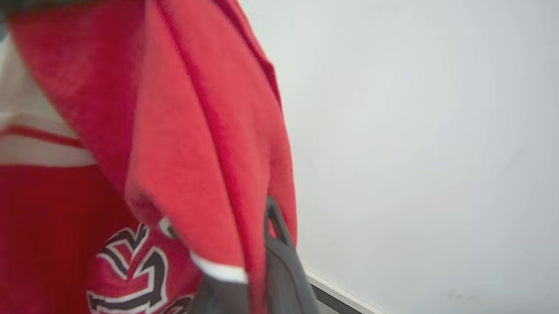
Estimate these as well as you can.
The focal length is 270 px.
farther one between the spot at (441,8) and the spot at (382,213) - the spot at (382,213)
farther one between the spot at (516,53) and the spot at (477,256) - the spot at (477,256)
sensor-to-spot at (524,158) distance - 0.407 m
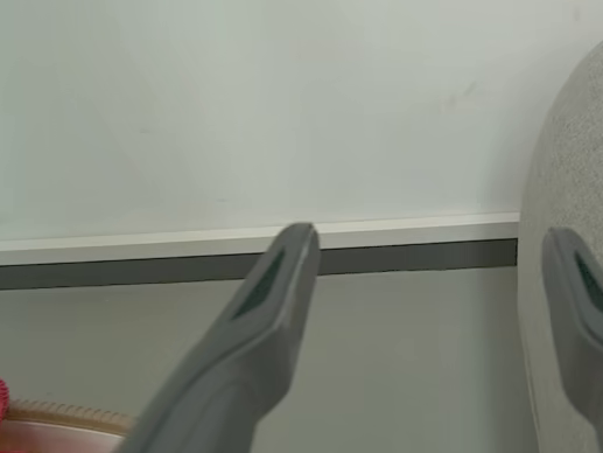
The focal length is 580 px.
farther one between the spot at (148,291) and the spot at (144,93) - the spot at (148,291)
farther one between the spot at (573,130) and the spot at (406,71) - the spot at (406,71)
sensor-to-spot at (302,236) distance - 0.103 m
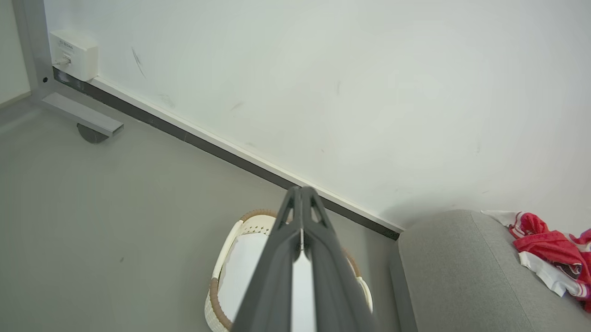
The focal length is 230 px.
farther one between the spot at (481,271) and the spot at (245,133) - the spot at (245,133)
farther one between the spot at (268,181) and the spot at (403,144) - the spot at (268,181)
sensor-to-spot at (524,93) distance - 0.512 m
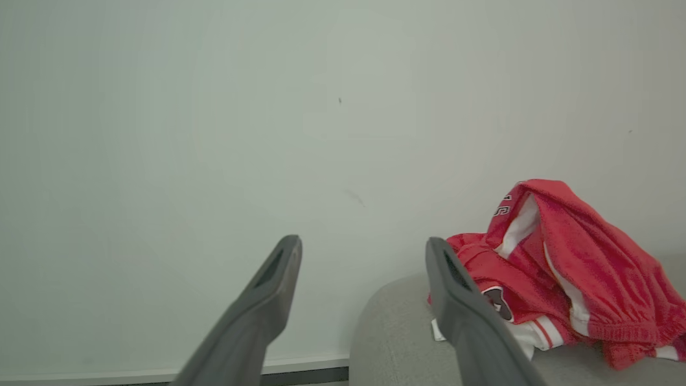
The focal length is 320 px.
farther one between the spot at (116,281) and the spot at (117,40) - the spot at (116,281)
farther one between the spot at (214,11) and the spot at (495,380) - the spot at (214,11)
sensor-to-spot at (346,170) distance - 0.562 m
